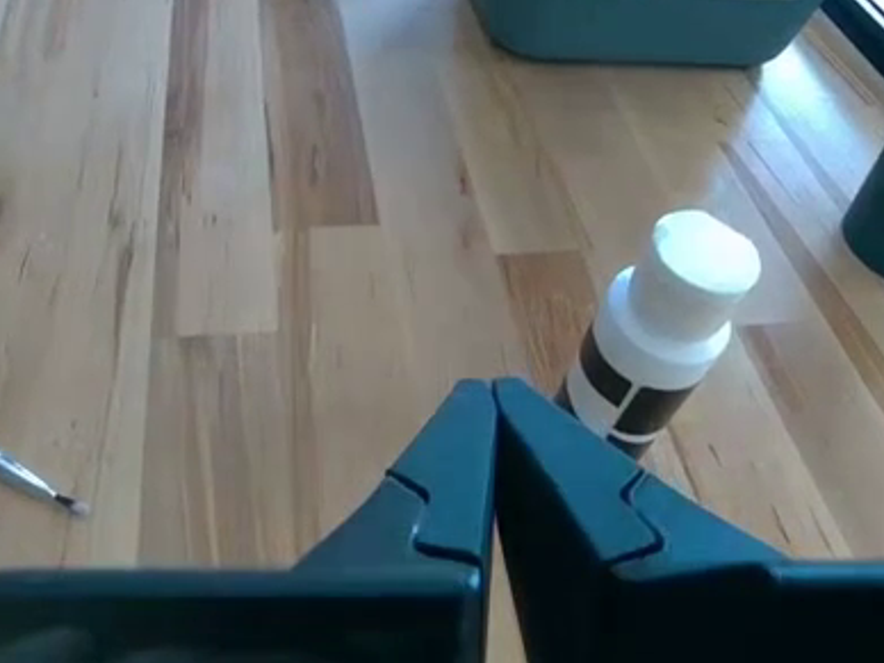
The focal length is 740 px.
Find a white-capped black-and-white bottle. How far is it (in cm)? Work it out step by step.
Pixel: (657, 336)
Edges: (609, 290), (711, 363)
Size in the image = √((711 - 609)² + (363 - 290)²) = 125 px
Actual size ≈ 3.2 cm
Depth = focal length · actual size / size in the image = 740 · 3.2 / 125 = 18.9 cm
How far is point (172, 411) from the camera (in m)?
0.240
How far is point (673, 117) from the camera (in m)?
0.385
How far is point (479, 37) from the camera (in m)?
0.407
